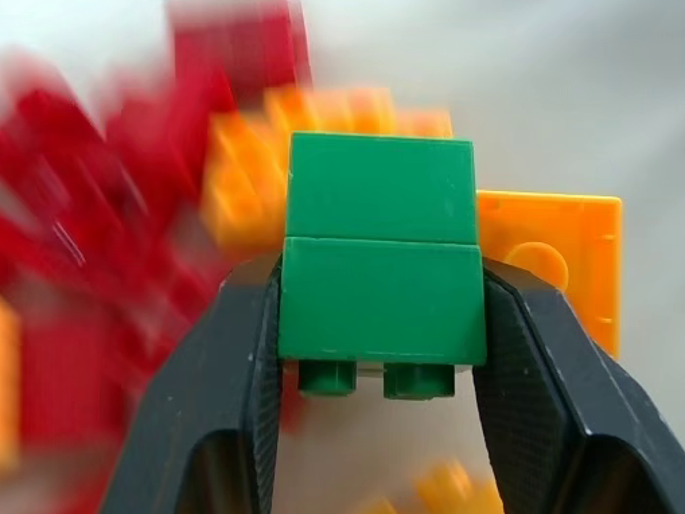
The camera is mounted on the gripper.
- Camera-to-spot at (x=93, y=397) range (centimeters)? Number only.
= 12.0
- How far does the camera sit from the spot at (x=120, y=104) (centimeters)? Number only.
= 14.2
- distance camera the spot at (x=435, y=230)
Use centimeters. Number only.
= 8.5
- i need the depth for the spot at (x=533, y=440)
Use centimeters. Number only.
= 6.5
